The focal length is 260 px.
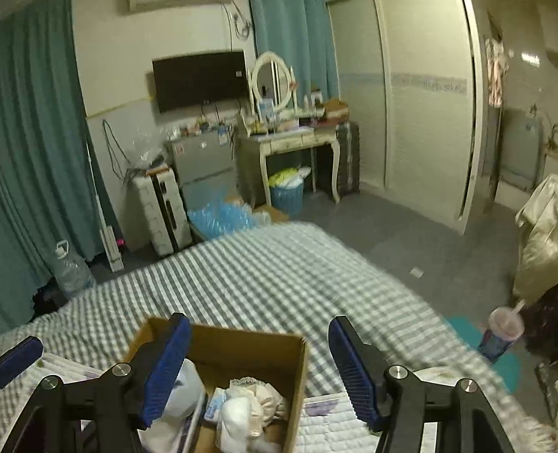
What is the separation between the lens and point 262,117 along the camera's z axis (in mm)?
2009

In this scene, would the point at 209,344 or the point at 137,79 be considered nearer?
the point at 209,344

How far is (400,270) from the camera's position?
1481mm

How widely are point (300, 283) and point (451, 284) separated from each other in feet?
4.313

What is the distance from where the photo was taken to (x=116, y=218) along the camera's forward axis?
179.9cm

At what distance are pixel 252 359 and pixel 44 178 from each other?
2.099 meters

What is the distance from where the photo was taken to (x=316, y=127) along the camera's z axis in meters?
2.003

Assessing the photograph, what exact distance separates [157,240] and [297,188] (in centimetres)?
113.5

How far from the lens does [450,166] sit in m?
1.685

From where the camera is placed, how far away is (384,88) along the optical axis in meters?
1.938

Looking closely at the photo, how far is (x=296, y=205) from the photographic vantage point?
213.5 cm

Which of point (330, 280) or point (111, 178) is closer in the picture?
point (330, 280)

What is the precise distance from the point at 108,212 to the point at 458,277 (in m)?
2.529

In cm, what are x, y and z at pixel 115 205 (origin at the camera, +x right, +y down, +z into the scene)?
(-126.5, -18.8, 176.1)

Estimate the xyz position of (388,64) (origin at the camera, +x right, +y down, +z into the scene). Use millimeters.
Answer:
(941, -1388, 1786)

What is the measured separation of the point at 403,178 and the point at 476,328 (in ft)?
4.823

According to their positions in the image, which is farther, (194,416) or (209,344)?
(209,344)

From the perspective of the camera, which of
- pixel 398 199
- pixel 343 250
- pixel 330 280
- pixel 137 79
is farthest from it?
pixel 398 199

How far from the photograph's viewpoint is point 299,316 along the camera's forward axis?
0.420m

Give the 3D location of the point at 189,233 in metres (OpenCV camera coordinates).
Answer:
(-0.624, 0.042, 1.757)

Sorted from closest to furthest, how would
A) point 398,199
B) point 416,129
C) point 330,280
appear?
point 330,280 < point 416,129 < point 398,199

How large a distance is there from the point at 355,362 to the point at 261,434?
0.260 metres

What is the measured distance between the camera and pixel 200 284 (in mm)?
516
